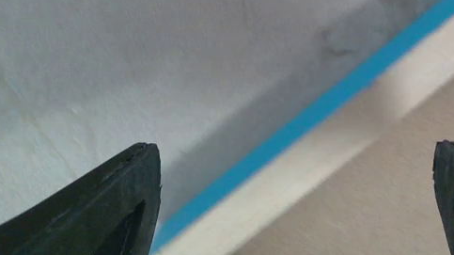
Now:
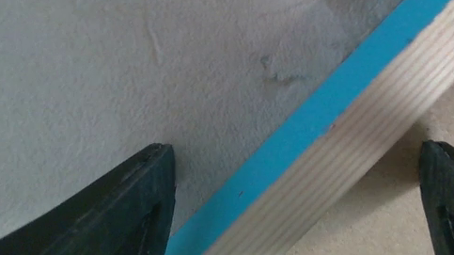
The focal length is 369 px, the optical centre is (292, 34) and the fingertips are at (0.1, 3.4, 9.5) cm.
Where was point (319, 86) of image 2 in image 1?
[364, 60]
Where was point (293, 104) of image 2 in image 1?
[342, 72]
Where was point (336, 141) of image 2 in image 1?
[365, 104]
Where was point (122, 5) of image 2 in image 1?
out of view
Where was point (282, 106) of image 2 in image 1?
[334, 71]
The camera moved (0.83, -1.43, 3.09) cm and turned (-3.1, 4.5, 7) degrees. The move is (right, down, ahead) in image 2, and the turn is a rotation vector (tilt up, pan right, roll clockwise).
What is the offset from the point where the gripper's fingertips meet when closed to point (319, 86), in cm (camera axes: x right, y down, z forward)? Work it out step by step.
In image 1: (364, 60)
Lens distortion: small
Corrected for the turn = (364, 60) rotated by (3.1, -4.5, -7) degrees = (336, 33)
Disparity in y = 33 - 86 = -53 px
Pixels from centre = 33 - 34 = -1 px
Depth = (focal length × move down - pixels from centre × move ahead) / disparity = (369 × (-1.43) - (-1) × 3.09) / (-53) = (-527.67 - (-3.09)) / (-53) = -524.58 / (-53) = 9.9 cm
Right of the camera = (x - centre x) × depth / focal length = (319 - 292) × 9.9 / 369 = 0.7 cm
Down from the camera = (y - centre y) × depth / focal length = (86 - 34) × 9.9 / 369 = 1.4 cm
From the fingertips = (right, down, depth) - fingertips = (0.7, 1.4, 9.9) - (0.1, 3.4, 9.5) = (0.6, -2.0, 0.4) cm
Between the fingers? maybe
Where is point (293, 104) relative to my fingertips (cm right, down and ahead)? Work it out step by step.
In image 1: (342, 72)
Lens distortion: small
Corrected for the turn = (342, 72) rotated by (3.1, -4.5, -7) degrees = (316, 47)
Disparity in y = 47 - 104 = -57 px
Pixels from centre = 47 - 34 = 13 px
Depth = (focal length × move down - pixels from centre × move ahead) / disparity = (369 × (-1.43) - 13 × 3.09) / (-57) = (-527.67 - 40.17) / (-57) = -567.84 / (-57) = 10.0 cm
Right of the camera = (x - centre x) × depth / focal length = (293 - 292) × 10.0 / 369 = 0.0 cm
Down from the camera = (y - centre y) × depth / focal length = (104 - 34) × 10.0 / 369 = 1.9 cm
From the fingertips = (right, down, depth) - fingertips = (0.0, 1.9, 10.0) - (0.1, 3.4, 9.5) = (-0.1, -1.5, 0.5) cm
Between the fingers? maybe
